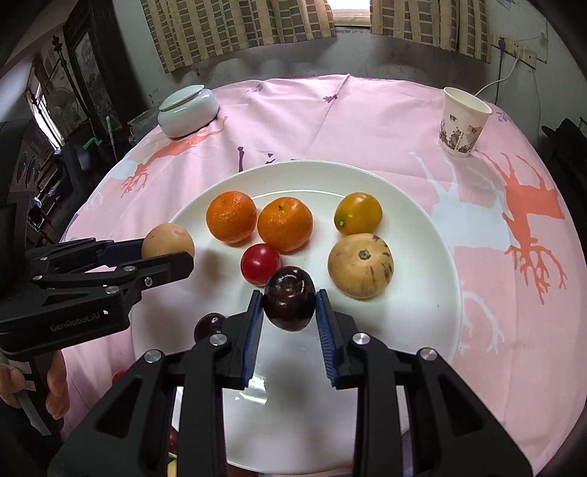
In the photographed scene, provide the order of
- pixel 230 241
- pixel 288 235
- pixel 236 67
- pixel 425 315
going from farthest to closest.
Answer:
pixel 236 67, pixel 230 241, pixel 288 235, pixel 425 315

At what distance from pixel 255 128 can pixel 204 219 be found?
21.4 centimetres

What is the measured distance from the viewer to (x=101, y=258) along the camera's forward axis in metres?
0.126

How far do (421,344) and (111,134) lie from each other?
6.277 ft

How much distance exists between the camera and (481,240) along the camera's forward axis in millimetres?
160

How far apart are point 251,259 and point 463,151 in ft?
0.990

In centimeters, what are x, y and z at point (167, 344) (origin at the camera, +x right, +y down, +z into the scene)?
(-10.2, 8.7, 15.3)

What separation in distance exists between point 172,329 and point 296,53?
1082 mm

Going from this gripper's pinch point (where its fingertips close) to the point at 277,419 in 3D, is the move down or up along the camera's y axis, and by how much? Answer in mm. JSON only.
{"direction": "down", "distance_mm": 85}

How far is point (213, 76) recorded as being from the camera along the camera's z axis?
0.929 m

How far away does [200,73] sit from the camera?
92.5 cm

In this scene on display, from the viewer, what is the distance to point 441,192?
20.3 cm

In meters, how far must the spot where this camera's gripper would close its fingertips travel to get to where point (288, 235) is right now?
0.058

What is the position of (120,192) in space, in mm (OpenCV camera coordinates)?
(-326, -90, 334)

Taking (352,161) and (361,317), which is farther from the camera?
(352,161)

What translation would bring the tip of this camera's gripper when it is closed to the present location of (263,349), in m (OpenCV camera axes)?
(-0.021, 0.043, 0.021)

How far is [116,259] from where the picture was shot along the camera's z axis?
13.7cm

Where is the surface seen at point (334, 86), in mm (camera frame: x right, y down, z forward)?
(92, -323, 389)

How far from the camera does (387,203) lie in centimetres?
17.9

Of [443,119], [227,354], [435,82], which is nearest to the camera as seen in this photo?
[227,354]

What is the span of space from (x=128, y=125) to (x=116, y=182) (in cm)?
127.2

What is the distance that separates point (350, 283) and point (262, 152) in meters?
0.224

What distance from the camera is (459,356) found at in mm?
117

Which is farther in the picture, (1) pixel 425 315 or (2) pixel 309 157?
(2) pixel 309 157

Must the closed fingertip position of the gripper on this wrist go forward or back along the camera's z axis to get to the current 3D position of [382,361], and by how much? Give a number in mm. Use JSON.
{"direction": "back", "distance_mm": 67}

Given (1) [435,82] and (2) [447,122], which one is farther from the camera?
(1) [435,82]

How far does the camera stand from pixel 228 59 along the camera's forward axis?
2.724 ft
